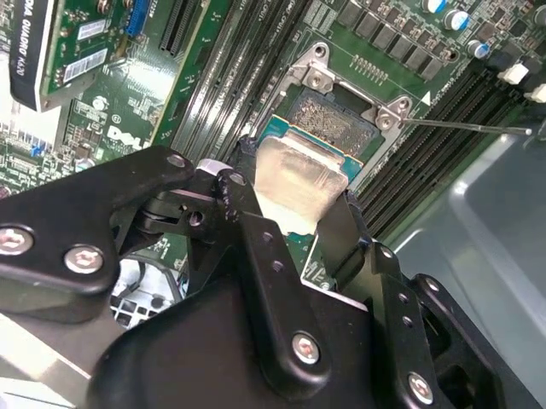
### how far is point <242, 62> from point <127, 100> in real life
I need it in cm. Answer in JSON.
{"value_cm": 6.9}

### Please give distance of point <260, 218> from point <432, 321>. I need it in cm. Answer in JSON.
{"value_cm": 6.1}

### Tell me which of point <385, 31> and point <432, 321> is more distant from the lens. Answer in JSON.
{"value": "point <385, 31>"}

